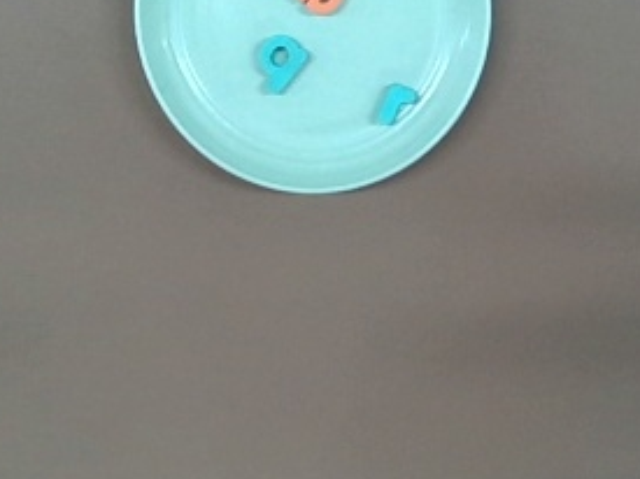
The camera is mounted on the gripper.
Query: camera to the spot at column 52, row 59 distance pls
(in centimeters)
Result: Close to 53.3 cm.
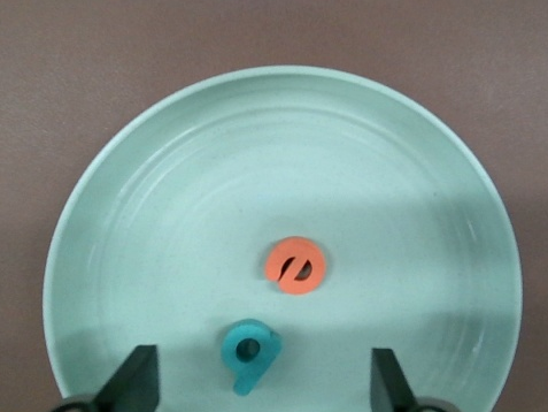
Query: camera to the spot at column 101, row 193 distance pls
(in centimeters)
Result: Close to 18.5 cm.
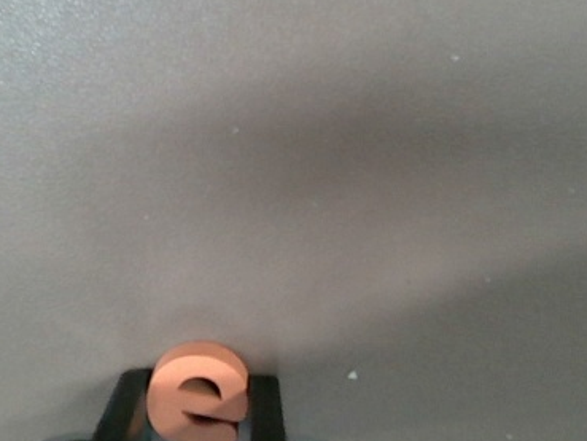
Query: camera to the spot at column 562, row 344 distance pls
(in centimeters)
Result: Close to 15.9 cm.
